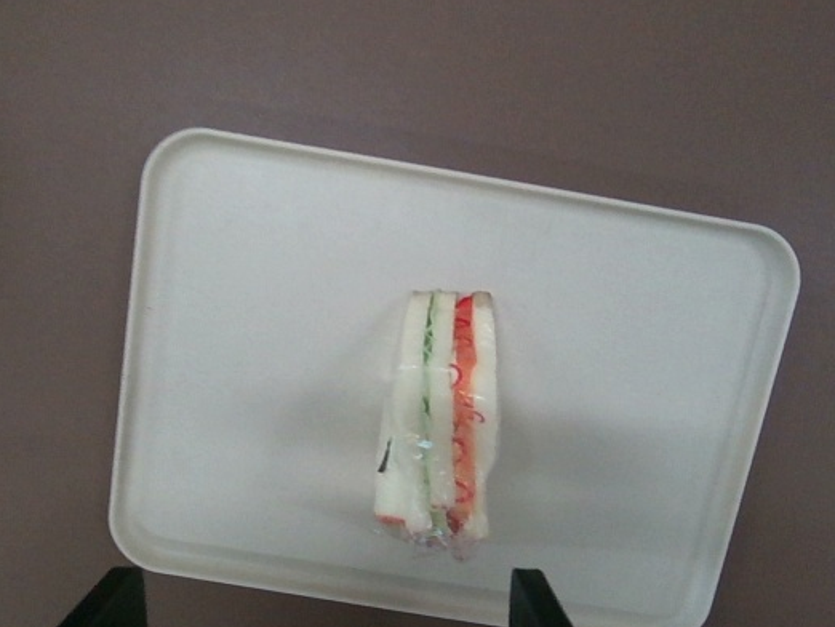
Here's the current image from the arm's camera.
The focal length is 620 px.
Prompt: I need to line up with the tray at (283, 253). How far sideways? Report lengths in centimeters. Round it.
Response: 4 centimeters to the left

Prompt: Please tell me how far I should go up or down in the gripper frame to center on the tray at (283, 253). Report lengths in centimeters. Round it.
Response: 9 centimeters up

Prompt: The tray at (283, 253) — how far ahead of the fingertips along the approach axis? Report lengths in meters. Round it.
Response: around 0.21 meters

